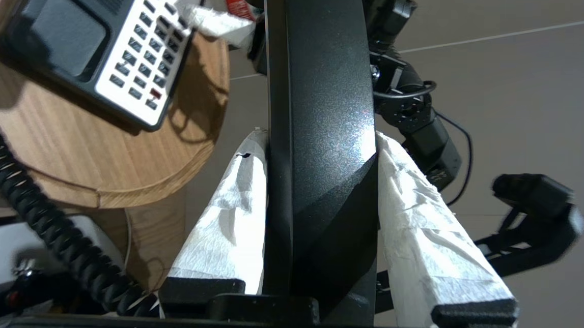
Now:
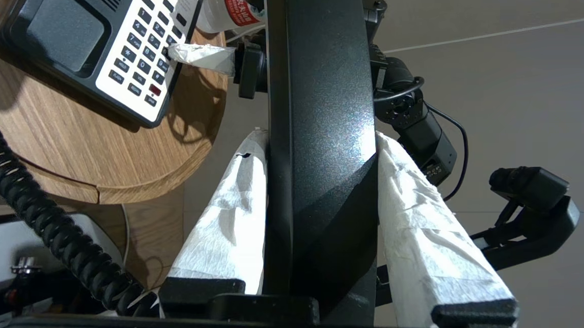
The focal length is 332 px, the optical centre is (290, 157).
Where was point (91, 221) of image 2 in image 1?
[92, 223]
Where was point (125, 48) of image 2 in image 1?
[126, 52]
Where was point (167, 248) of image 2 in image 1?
[168, 249]
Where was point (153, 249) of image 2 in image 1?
[154, 250]
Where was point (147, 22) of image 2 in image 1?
[148, 26]
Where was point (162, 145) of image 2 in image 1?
[163, 148]
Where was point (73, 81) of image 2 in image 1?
[74, 85]
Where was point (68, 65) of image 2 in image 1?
[69, 70]
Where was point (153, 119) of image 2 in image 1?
[153, 122]
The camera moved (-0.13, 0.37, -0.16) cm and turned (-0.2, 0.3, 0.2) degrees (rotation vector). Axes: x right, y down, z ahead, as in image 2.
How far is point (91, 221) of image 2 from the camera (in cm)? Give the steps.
Same point in image 1: (92, 223)
Lens distortion: small
Corrected for the turn = (92, 223) rotated by (0.2, -0.3, -0.2) degrees = (90, 223)
Disparity in y = 223 - 221 = 2 px, too small to triangulate
Depth ≈ 68.3 cm
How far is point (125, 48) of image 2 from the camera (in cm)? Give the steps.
Same point in image 1: (126, 52)
Lens distortion: small
Corrected for the turn = (126, 52) rotated by (0.2, -0.3, -0.2) degrees = (123, 51)
Disparity in y = 51 - 48 = 3 px, too small to triangulate
Depth ≈ 31.9 cm
